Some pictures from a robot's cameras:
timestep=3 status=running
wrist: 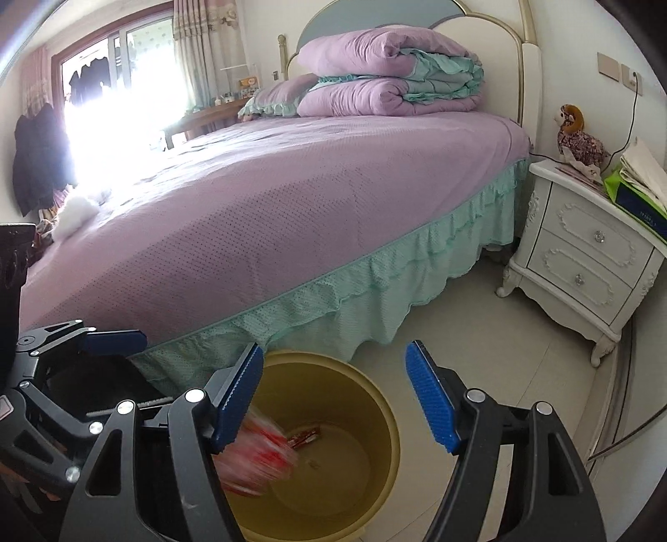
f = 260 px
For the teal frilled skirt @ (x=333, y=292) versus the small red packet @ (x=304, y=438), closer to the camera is the teal frilled skirt.
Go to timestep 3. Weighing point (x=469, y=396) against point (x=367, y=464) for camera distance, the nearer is point (x=469, y=396).
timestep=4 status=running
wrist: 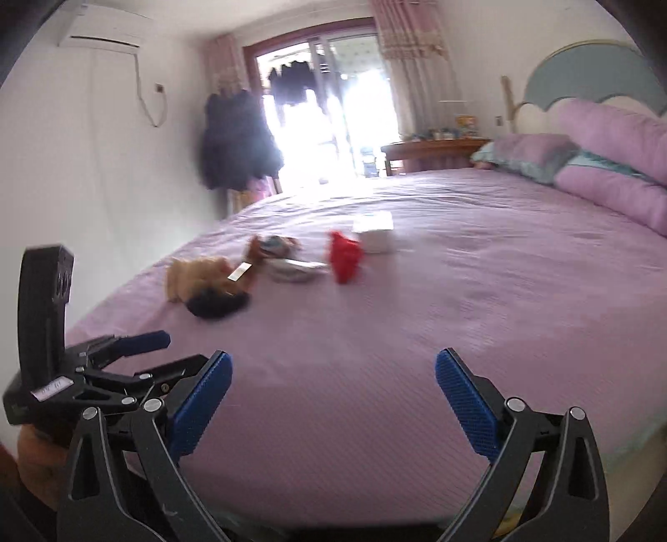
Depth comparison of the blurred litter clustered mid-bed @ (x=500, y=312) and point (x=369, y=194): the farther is point (x=369, y=194).
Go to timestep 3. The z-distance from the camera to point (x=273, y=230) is 12 inches.
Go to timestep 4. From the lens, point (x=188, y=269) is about 14 inches away.
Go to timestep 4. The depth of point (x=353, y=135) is 96 inches.
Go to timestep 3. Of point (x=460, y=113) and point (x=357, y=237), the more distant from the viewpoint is point (x=460, y=113).
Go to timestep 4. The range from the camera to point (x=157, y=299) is 16 inches.
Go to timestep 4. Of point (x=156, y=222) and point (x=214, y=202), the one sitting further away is point (x=214, y=202).
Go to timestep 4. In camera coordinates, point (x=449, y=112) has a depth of 79 inches.
